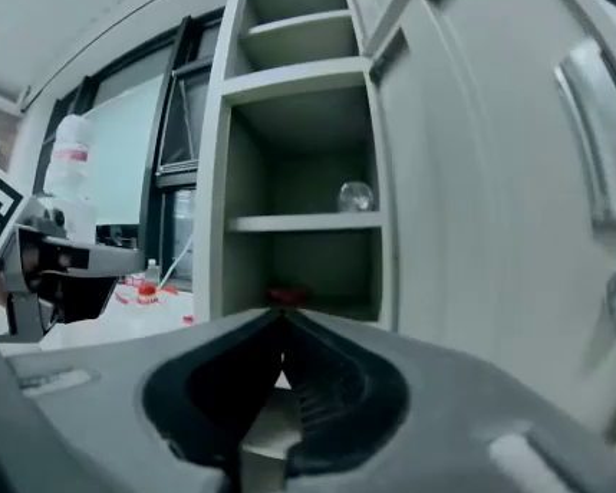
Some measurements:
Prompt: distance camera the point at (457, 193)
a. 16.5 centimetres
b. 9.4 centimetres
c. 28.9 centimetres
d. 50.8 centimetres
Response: a

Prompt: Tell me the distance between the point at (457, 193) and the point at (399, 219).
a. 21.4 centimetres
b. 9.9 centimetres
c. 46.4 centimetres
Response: b

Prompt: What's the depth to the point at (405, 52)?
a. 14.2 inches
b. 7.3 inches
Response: b

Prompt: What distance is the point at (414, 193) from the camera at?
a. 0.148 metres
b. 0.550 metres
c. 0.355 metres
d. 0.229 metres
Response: d

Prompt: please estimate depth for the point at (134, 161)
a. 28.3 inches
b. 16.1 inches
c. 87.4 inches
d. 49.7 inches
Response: d

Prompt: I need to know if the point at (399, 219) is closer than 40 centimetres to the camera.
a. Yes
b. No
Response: a

